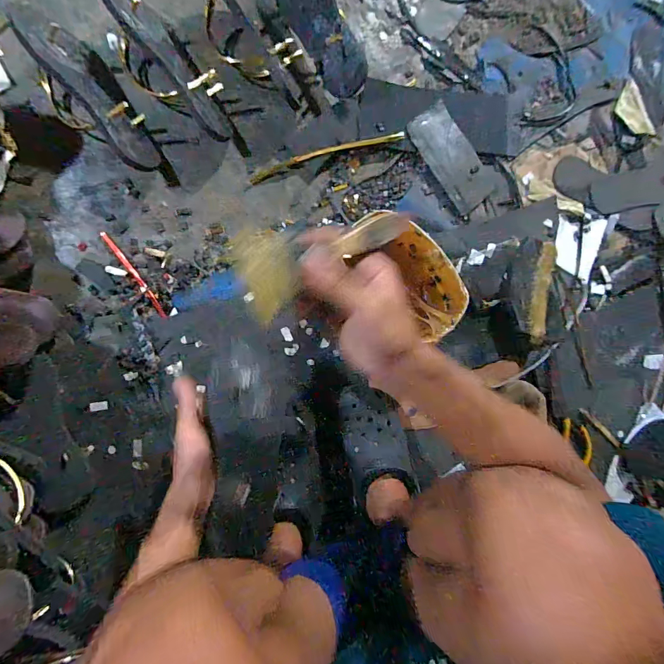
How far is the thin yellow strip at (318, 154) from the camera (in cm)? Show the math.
Edge pixels: (251, 177), (404, 131)
Physical size ≈ 26.1 cm
Size in the image = √((404 - 251)² + (177 - 131)²) = 160 px
Focal length ≈ 380 px
Depth = focal length · physical size / size in the image = 380 · 26.1 / 160 = 62.0 cm
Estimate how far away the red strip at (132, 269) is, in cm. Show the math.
Edge pixels: (102, 232), (165, 316)
Physical size ≈ 16.1 cm
Size in the image = √((165 - 102)² + (316 - 232)²) = 105 px
Depth = focal length · physical size / size in the image = 380 · 16.1 / 105 = 58.3 cm
